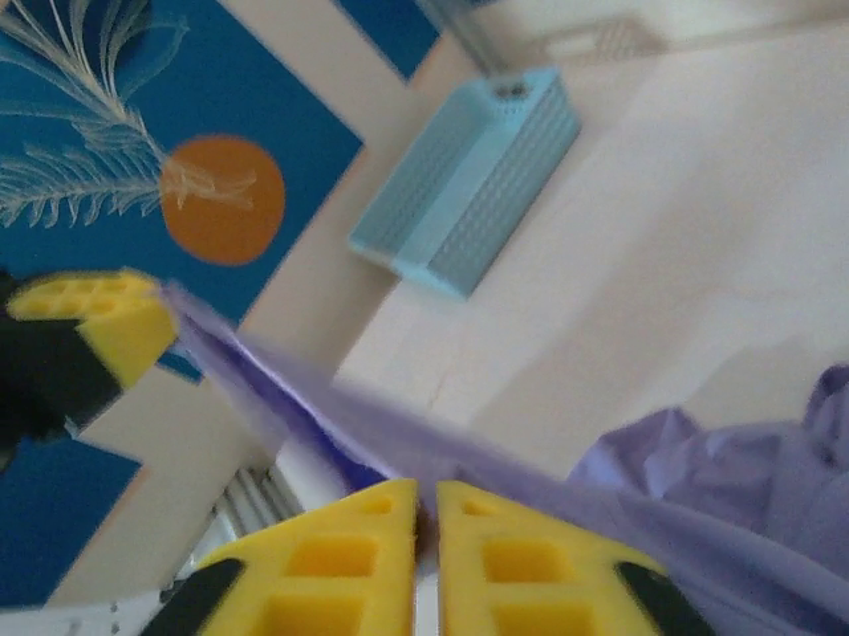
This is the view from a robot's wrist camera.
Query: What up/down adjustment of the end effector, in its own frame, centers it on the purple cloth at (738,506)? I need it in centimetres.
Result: Down 15.8 centimetres
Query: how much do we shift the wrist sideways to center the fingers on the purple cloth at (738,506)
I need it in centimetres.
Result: Right 17.9 centimetres
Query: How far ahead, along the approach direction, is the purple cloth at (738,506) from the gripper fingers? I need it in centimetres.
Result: 14.9 centimetres
